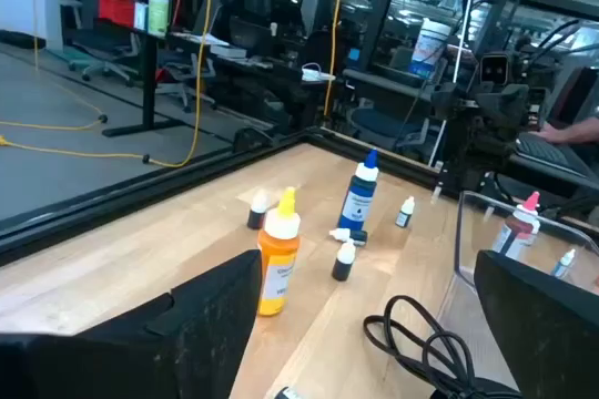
If the camera's near clipping plane were pushed steadily outward, which of the yellow-orange bottle located at (277, 237) or the blue bottle located at (362, 187) would get clipped first? Answer: the yellow-orange bottle
If the two objects were actually the same size, which would look bigger in the image, the blue bottle located at (362, 187) or the yellow-orange bottle located at (277, 237)? Answer: the yellow-orange bottle
